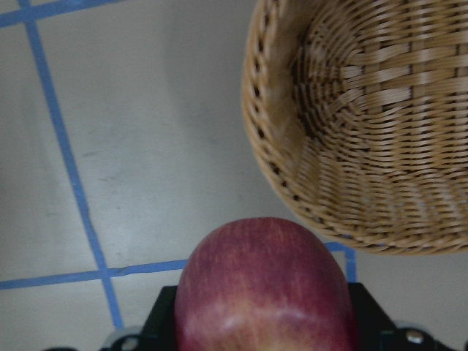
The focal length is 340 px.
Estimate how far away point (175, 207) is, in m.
0.307
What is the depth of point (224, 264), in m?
0.130
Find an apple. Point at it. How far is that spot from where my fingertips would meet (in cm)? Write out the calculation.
Where the fingertips would meet: pixel (260, 297), depth ≈ 16.0 cm
Apple: pixel (262, 288), depth ≈ 12.0 cm
Forward = object depth - fingertip depth = 12.0 - 16.0 = -4.0 cm
Right of the fingertips ≈ -0.2 cm
Down from the fingertips ≈ -1.8 cm
Total distance = sqrt(forward^2 + right^2 + down^2) = sqrt((-4.0)^2 + (-0.2)^2 + (-1.8)^2) = 4.4 cm
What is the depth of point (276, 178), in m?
0.225
